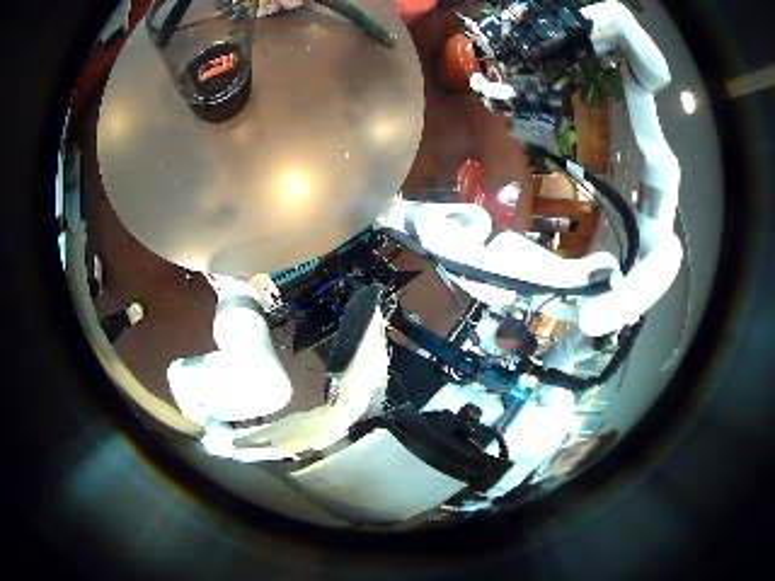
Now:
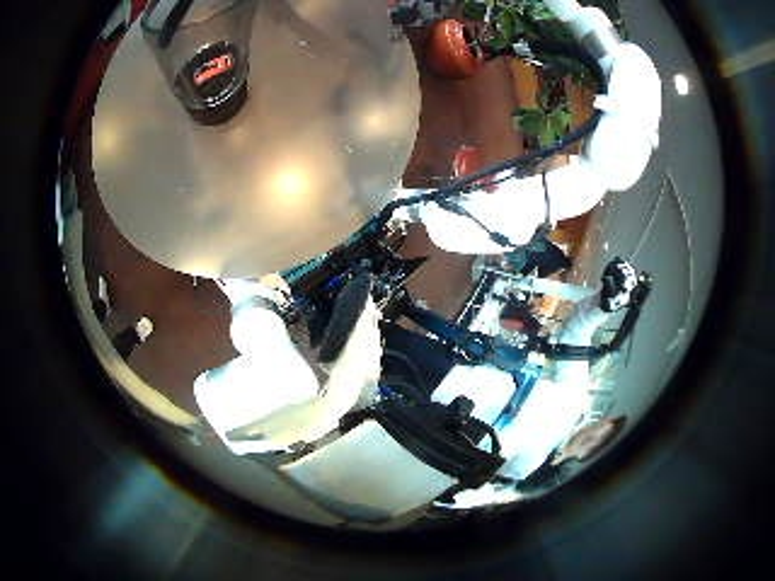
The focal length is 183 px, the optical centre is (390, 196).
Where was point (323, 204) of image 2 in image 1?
[318, 209]
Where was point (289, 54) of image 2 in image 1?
[296, 57]
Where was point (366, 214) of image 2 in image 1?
[364, 222]
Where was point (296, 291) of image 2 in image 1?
[286, 294]
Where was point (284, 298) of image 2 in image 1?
[272, 301]
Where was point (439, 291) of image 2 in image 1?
[432, 306]
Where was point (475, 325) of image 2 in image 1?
[468, 344]
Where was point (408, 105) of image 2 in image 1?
[411, 116]
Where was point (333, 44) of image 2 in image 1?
[340, 51]
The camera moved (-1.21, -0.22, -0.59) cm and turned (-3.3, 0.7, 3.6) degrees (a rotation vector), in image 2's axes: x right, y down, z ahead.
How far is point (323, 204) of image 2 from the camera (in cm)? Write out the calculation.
In image 1: (318, 209)
Lens distortion: small
Without the rotation = (318, 209) rotated by (3.3, -0.7, -3.6) degrees = (316, 203)
Disparity in x = 316 − 323 = -7 px, too small to triangulate
Depth by eye ≈ 37.5 cm
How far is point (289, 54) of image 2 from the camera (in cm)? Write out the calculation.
In image 1: (296, 57)
Lens distortion: too large to triangulate
Depth by eye ≈ 28.9 cm
